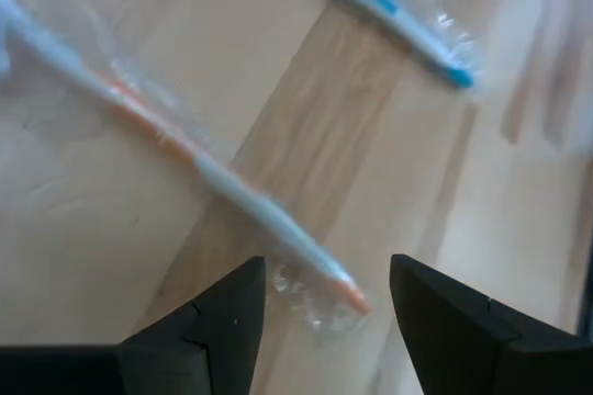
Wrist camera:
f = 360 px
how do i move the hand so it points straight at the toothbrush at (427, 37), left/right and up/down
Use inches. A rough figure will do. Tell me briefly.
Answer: Slide 2in to the right and 3in up.
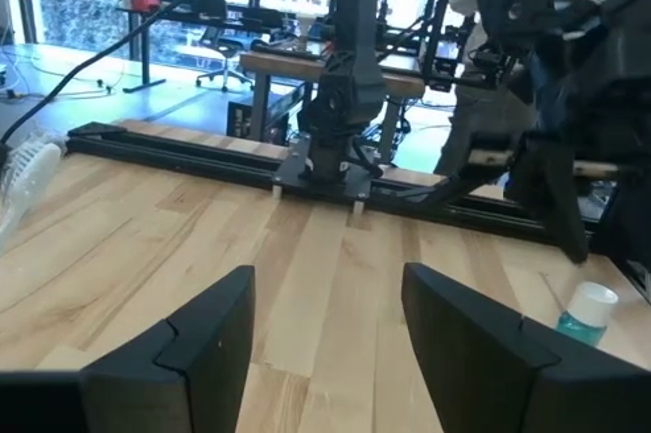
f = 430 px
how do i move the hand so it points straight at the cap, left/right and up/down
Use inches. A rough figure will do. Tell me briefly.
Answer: Slide 7in to the right and 4in down.
